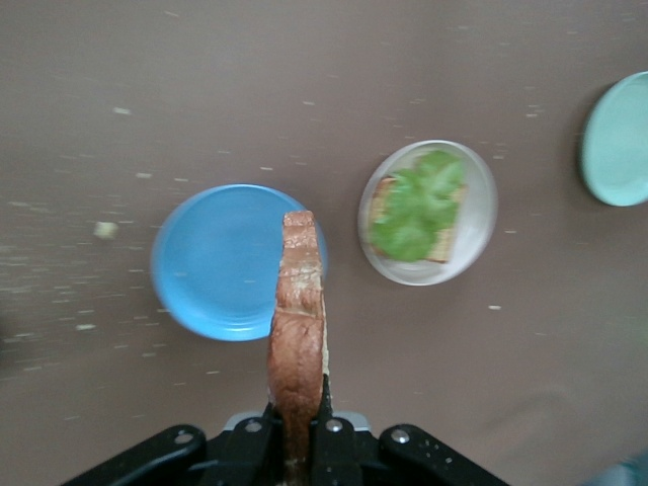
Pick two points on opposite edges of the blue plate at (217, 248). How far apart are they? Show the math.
True size ~ 18.9 cm
Edge pixels: (198, 333), (240, 184)
Size in pixels = sqrt((240 - 198)**2 + (333 - 184)**2) = 155 px
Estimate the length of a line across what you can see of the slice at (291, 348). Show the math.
True size ~ 2.0 cm
Edge pixels: (268, 348), (326, 348)
Size in pixels = 326 - 268 = 58 px
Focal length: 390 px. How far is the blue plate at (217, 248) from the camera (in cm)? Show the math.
Depth = focal length * true size / size in pixels = 390 * 18.9 / 155 = 47.6 cm
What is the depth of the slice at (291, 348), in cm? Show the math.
Depth = focal length * true size / size in pixels = 390 * 2.0 / 58 = 13.4 cm
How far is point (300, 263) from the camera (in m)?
0.166
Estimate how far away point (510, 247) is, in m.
0.607
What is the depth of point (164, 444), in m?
0.106
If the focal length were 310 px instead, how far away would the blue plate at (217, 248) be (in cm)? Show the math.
Depth = focal length * true size / size in pixels = 310 * 18.9 / 155 = 37.8 cm
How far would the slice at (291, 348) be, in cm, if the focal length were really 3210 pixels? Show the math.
Depth = focal length * true size / size in pixels = 3210 * 2.0 / 58 = 110.7 cm
